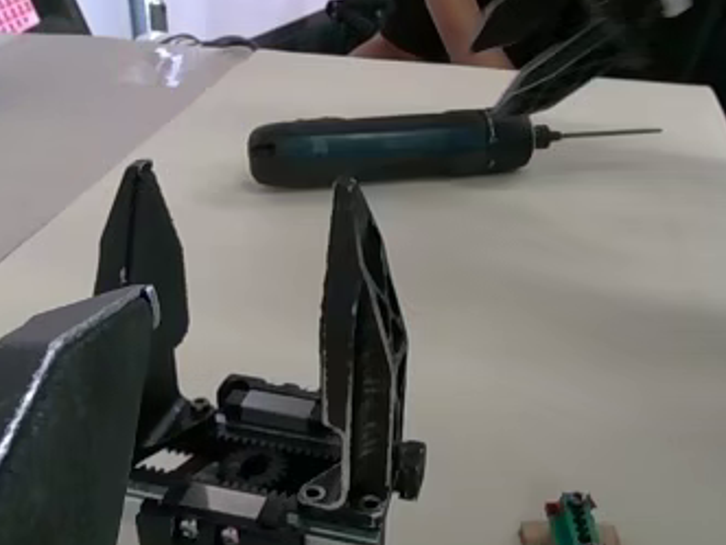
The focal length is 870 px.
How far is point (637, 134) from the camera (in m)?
0.600
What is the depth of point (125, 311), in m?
0.090
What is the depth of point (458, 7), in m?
0.853
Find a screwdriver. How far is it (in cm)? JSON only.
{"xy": [296, 154], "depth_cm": 49.1}
